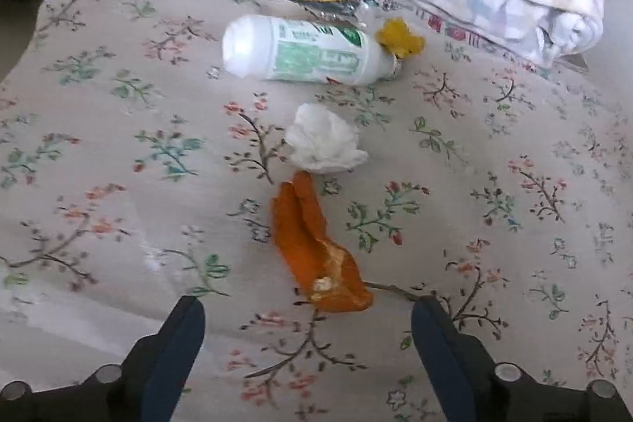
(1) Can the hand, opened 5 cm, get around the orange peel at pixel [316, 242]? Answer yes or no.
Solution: yes
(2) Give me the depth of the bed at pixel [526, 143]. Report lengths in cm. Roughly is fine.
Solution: 25 cm
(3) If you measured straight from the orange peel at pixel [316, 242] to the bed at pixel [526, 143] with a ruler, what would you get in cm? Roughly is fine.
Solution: 21 cm
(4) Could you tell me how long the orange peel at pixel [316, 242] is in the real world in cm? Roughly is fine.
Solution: 6 cm
